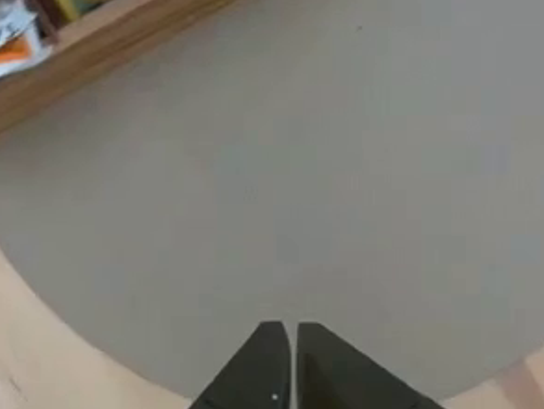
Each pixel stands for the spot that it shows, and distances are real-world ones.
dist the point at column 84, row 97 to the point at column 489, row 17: 0.21 m
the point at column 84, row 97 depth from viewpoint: 0.30 m
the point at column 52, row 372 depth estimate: 0.28 m
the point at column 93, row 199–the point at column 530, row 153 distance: 0.22 m
